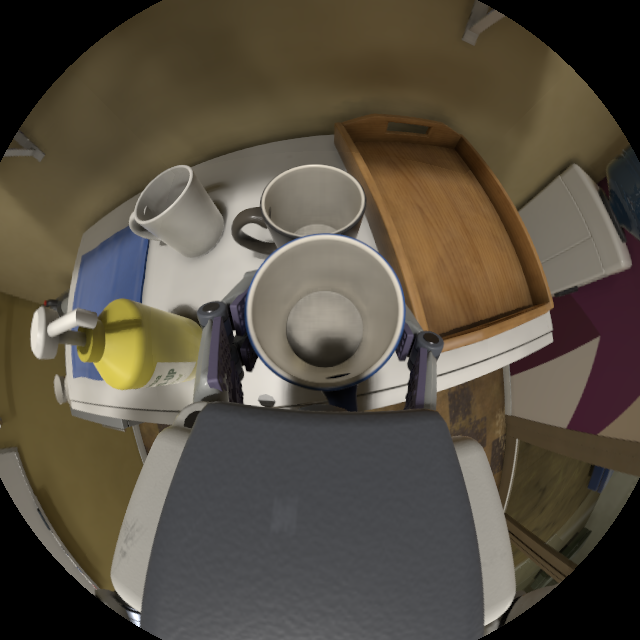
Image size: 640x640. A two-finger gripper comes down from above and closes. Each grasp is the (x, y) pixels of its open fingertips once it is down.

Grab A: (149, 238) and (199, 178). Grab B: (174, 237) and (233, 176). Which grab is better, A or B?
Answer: A

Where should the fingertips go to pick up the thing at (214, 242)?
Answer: [[148, 236], [204, 180]]

